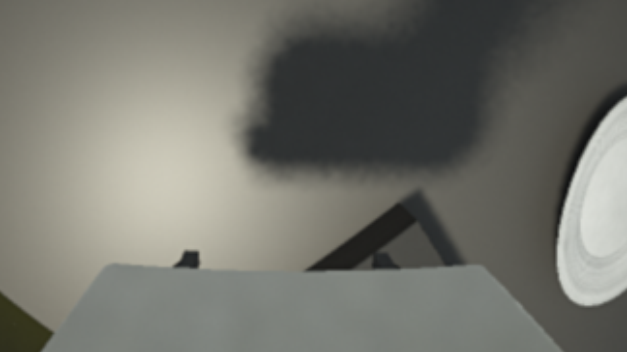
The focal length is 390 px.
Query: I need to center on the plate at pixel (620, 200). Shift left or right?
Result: Right.
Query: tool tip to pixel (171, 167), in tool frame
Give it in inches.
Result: Left 2.6 in; up 0.7 in; forward 3.1 in.
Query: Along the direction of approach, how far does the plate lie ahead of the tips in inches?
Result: ~3.4 in.
